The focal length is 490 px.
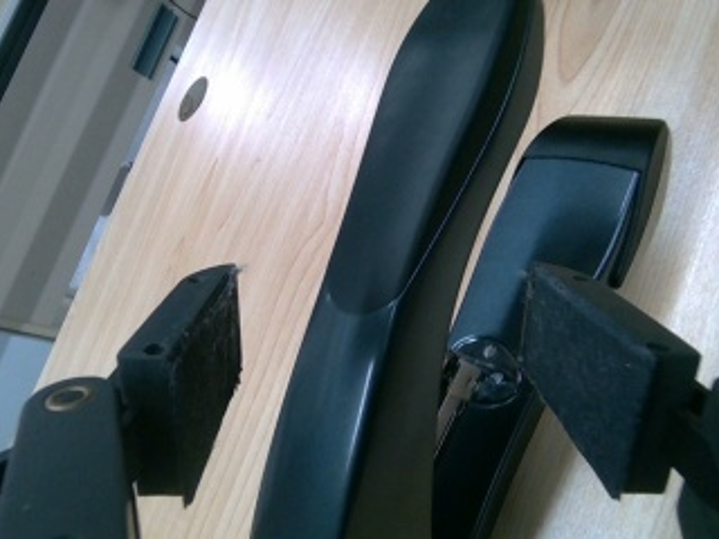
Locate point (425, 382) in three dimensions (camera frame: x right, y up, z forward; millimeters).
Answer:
(17, -29, 124)

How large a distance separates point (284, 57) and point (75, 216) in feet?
4.043

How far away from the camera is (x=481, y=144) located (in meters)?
0.115

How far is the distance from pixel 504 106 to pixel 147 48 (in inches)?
61.78

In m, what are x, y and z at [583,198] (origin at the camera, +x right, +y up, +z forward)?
(0.080, 0.025, 0.179)

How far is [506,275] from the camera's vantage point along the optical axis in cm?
18.8

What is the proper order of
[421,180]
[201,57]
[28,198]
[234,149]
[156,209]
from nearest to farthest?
[421,180] → [234,149] → [156,209] → [201,57] → [28,198]

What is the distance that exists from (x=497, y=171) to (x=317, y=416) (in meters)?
0.075

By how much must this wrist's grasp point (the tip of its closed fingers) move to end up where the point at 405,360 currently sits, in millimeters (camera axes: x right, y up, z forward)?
(7, -15, 4)

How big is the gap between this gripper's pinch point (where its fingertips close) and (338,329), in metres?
0.015

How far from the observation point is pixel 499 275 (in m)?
0.190

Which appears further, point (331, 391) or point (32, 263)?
point (32, 263)

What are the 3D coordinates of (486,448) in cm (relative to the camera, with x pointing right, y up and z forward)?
(4.3, -6.1, 16.7)

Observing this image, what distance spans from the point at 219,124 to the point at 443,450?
35.0cm

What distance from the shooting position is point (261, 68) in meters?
0.404

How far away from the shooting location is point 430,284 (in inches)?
4.66

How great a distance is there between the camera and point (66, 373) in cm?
46.0

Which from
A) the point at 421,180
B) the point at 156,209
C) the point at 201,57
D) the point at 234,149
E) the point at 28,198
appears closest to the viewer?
the point at 421,180

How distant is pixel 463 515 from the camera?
166 millimetres

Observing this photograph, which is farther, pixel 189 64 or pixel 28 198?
pixel 28 198

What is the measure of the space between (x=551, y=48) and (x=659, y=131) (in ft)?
0.244

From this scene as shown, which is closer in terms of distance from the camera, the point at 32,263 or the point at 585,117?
the point at 585,117

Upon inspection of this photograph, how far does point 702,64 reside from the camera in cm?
18.1

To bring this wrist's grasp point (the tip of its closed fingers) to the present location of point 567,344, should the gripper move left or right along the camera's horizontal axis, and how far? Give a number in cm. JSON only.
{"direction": "right", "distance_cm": 3.3}

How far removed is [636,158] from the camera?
173 millimetres

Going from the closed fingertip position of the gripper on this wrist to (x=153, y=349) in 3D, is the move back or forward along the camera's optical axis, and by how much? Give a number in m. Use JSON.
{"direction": "back", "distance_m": 0.043}

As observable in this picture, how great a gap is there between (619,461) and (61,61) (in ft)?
5.077
